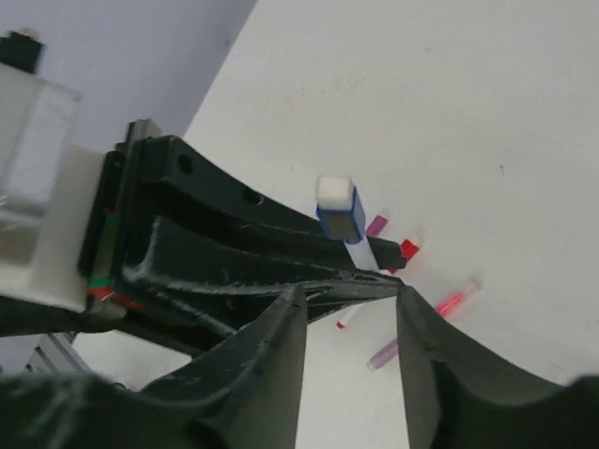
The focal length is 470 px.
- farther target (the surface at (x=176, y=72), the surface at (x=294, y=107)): The surface at (x=176, y=72).
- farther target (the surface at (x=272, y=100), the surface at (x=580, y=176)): The surface at (x=272, y=100).
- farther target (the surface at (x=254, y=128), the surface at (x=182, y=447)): The surface at (x=254, y=128).
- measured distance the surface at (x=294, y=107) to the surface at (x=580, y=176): 13.8 inches.
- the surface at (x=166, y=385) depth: 2.9 inches.
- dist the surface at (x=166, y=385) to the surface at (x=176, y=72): 30.8 inches.
